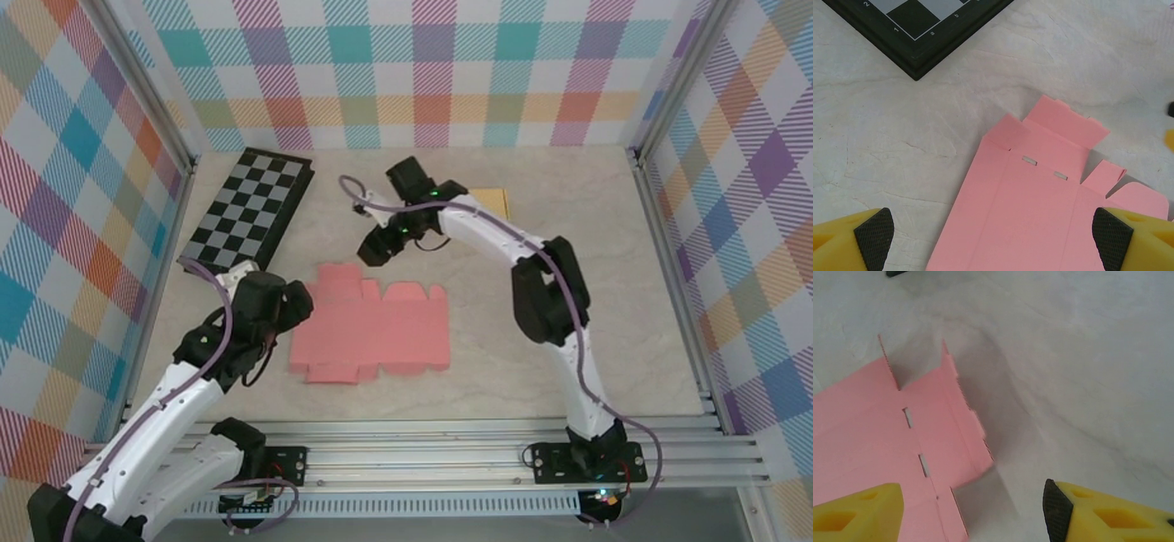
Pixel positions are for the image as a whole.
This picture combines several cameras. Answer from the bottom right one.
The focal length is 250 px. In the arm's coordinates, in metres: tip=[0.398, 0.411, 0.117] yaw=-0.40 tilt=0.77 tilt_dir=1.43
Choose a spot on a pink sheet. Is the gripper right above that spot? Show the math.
Pink sheet: at (867, 439)
Where the gripper would land: (1005, 484)
Gap right in the image ≈ -0.129 m
Gap up in the image ≈ 0.040 m
Image right, in the arm's axes = (cos(yaw), sin(yaw)) = (cos(-0.40), sin(-0.40)) = (0.921, -0.389)
Image up, in the arm's axes = (-sin(yaw), cos(yaw)) = (0.389, 0.921)
Move = gap right × image right + gap up × image up = -0.129 × (0.921, -0.389) + 0.040 × (0.389, 0.921) = (-0.103, 0.087) m
Target = tip + move = (0.398, 0.411) + (-0.103, 0.087) = (0.295, 0.498) m
Distance to move = √((-0.103)² + 0.087²) = 0.135 m
Lined up (within 0.02 m)? 0.135 ≥ 0.02, so no
